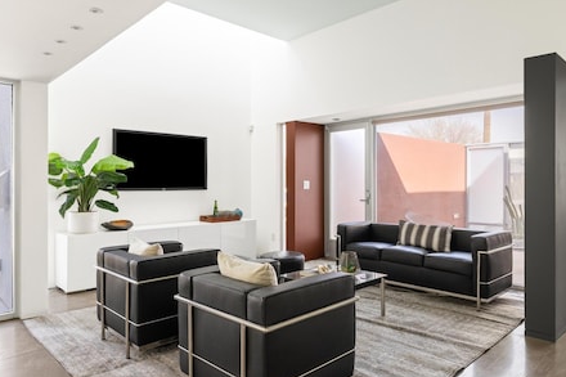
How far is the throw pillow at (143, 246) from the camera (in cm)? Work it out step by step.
Edge pixels: (128, 245), (164, 252)
Physical span ≈ 29.1 cm
Apparent span = sqrt((164 - 128)^2 + (252 - 245)^2) = 37 px
Focal length ≈ 420 px
Distance = focal length * physical span / apparent span = 420 * 29.1 / 37 = 330.3 cm
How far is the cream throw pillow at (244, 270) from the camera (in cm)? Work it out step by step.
Edge pixels: (217, 262), (277, 277)
Physical span ≈ 34.9 cm
Apparent span = sqrt((277 - 217)^2 + (277 - 262)^2) = 62 px
Distance = focal length * physical span / apparent span = 420 * 34.9 / 62 = 236.4 cm
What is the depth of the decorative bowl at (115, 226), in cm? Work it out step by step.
Edge pixels: (100, 224), (133, 224)
Physical span ≈ 40.5 cm
Apparent span = 133 - 100 = 33 px
Distance = focal length * physical span / apparent span = 420 * 40.5 / 33 = 515.5 cm
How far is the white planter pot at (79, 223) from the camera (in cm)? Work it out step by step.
Edge pixels: (66, 222), (98, 222)
Physical span ≈ 37.5 cm
Apparent span = 98 - 66 = 32 px
Distance = focal length * physical span / apparent span = 420 * 37.5 / 32 = 492.2 cm
